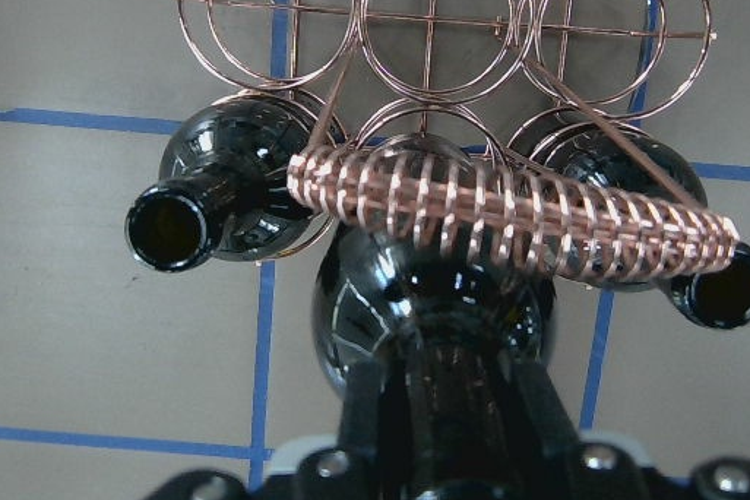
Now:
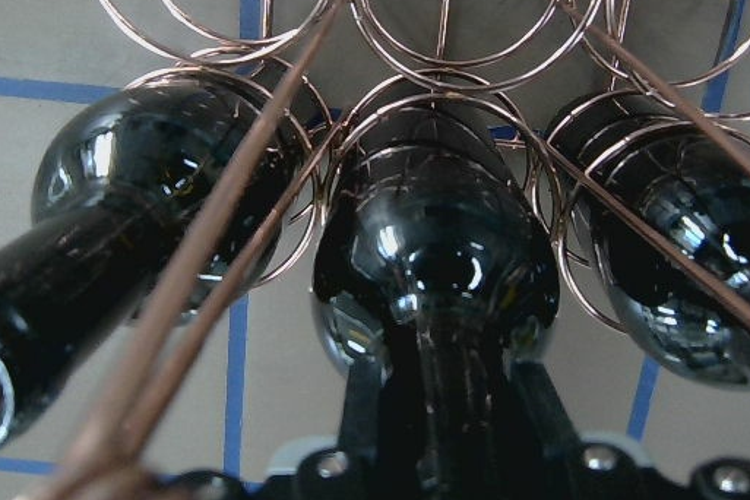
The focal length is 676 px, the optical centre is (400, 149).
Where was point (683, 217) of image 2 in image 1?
[588, 176]
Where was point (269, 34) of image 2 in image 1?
[296, 75]
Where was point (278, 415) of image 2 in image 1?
[298, 390]
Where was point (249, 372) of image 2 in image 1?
[274, 352]
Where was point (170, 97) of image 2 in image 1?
[244, 107]
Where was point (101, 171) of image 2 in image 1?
[207, 151]
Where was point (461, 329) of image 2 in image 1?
moved
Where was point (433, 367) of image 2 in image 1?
moved
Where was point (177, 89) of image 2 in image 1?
[249, 103]
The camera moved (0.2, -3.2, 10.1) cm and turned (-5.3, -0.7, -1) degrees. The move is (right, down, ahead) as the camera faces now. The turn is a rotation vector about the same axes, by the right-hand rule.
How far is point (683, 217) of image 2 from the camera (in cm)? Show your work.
Match in image 1: (588, 176)
Lens distortion: small
With the camera's turn undone = (588, 176) rotated by (5.3, 0.7, 1) degrees = (597, 117)
Shift in y = 117 − 217 = -100 px
Pixels from centre = 117 − 149 = -32 px
Depth = (focal length × move down − pixels from centre × move ahead) ÷ shift = (676 × (-3.2) − (-32) × 10.1) ÷ (-100) = (-2163.2 − (-323.2)) ÷ (-100) = -1840 ÷ (-100) = 18.4 cm
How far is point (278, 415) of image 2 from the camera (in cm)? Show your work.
Match in image 1: (298, 390)
Lens distortion: small
With the camera's turn undone = (298, 390) rotated by (5.3, 0.7, 1) degrees = (306, 320)
Shift in y = 320 − 415 = -95 px
Pixels from centre = 320 − 149 = 171 px
Depth = (focal length × move down − pixels from centre × move ahead) ÷ shift = (676 × (-3.2) − 171 × 10.1) ÷ (-95) = (-2163.2 − 1727.1) ÷ (-95) = -3890.3 ÷ (-95) = 41.0 cm
